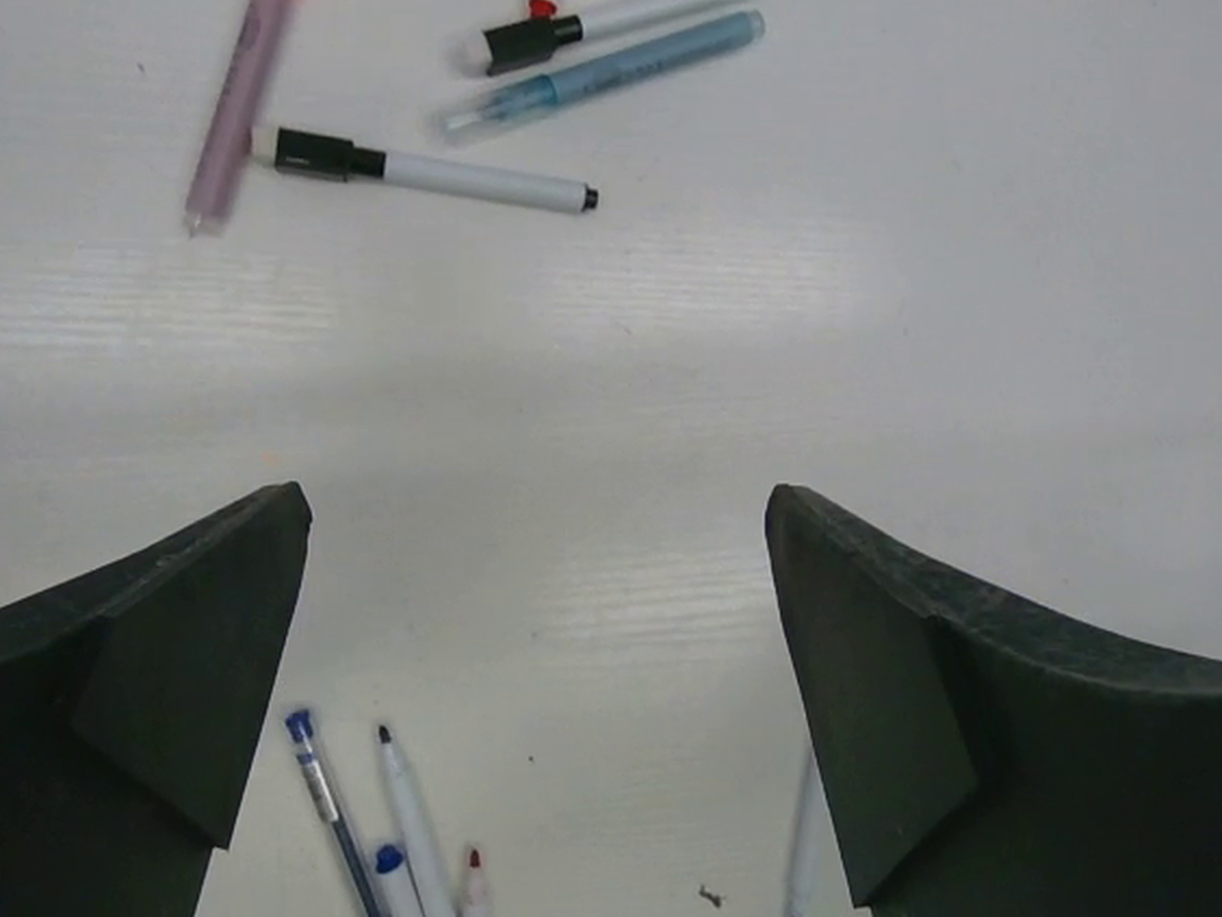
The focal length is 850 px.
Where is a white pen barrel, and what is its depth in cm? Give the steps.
Location: (406, 170)
Edges: (387, 167), (586, 199)
Span in the image = sqrt((586 - 387)**2 + (199 - 167)**2) = 202 px
Actual span ~ 6.6 cm
Depth = focal length * actual span / span in the image = 850 * 6.6 / 202 = 27.8 cm
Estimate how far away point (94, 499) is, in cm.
26.3
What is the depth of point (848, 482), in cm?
32.0
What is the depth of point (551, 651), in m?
0.299
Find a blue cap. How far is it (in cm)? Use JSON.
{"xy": [386, 861], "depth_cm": 28.4}
